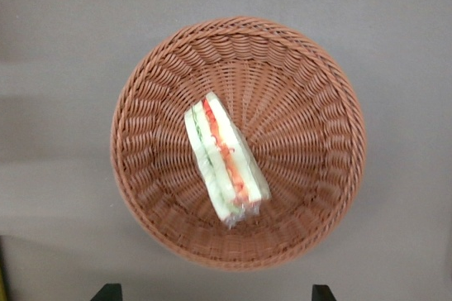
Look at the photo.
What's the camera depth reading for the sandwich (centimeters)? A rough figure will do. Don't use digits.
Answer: thirty-three centimetres
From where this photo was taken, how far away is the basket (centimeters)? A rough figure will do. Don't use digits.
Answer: thirty-nine centimetres
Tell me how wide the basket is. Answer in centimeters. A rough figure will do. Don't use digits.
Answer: twenty-nine centimetres
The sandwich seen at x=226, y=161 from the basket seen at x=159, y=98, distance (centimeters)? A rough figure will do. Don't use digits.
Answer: thirteen centimetres
